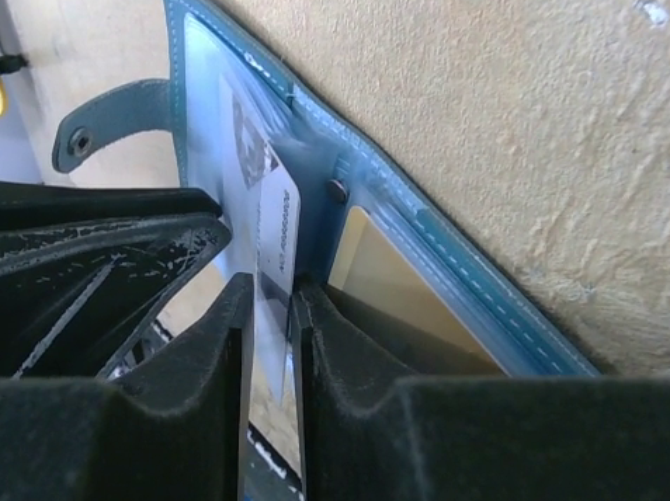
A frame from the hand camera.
If you scanned the image starting at its right edge, which would you reach last, the white card at (277, 209) or the gold credit card at (379, 281)?
A) the white card B) the gold credit card
Answer:
A
Going sideways from the left border of the picture to the gold credit card at (379, 281), would the path cross the white card at (277, 209)'s horizontal position?
A) yes B) no
Answer:
A
